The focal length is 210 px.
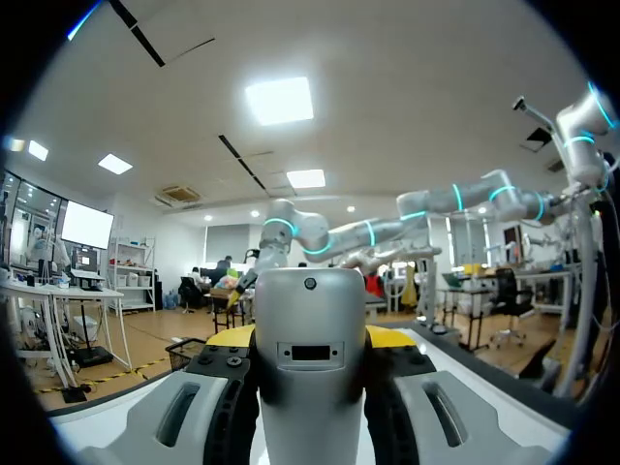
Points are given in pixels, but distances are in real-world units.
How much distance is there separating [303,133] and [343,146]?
611mm

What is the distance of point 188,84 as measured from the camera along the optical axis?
123.9 cm

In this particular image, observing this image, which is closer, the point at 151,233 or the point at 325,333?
the point at 325,333

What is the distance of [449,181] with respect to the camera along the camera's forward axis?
3.338 metres

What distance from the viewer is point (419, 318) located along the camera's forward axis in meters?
2.150

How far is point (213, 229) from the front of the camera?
17.207ft

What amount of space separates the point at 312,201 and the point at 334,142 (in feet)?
6.352

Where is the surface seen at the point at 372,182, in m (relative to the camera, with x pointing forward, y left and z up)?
(3.637, -1.078, 1.073)

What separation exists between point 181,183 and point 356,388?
4.161 m

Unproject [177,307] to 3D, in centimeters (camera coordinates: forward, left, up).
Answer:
(425.2, 355.2, -175.6)

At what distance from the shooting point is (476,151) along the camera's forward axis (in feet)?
7.307

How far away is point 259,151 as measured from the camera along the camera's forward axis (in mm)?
2597

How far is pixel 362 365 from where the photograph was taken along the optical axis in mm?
77

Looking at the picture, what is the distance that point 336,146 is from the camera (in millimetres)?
2584

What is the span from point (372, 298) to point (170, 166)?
134.16 inches

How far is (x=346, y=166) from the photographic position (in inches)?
121.67

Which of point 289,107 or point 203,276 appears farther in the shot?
point 203,276

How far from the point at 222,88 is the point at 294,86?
700mm

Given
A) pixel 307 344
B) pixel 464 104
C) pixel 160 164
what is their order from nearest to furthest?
pixel 307 344
pixel 464 104
pixel 160 164

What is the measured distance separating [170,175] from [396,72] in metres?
3.630

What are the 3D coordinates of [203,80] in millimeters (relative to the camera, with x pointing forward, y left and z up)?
(1260, 1029, 1477)

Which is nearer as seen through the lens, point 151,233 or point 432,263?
point 432,263

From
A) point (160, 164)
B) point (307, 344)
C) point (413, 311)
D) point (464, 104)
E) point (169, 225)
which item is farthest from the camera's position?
point (169, 225)
